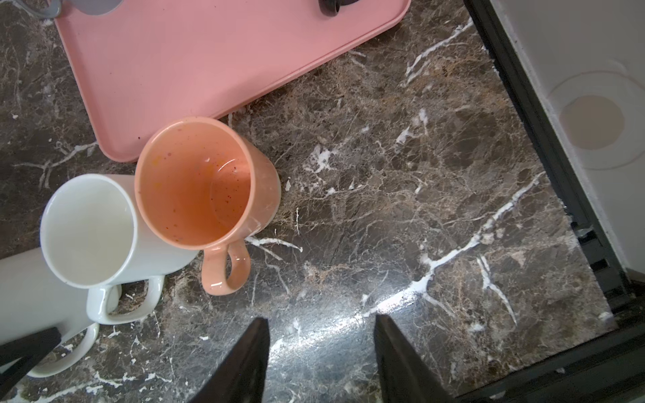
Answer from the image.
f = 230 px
If a rail moved the gripper sideways until it reached the handle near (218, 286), would it carry the gripper right or left in the camera image?
Answer: Left.
Would light from a torch held at the mug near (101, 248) have to travel right or left across the picture to reach the handle?
Answer: Right.
Someone sees this photo directly on a screen. Which half, left or right, should they look at to find the mug?
Answer: Left.
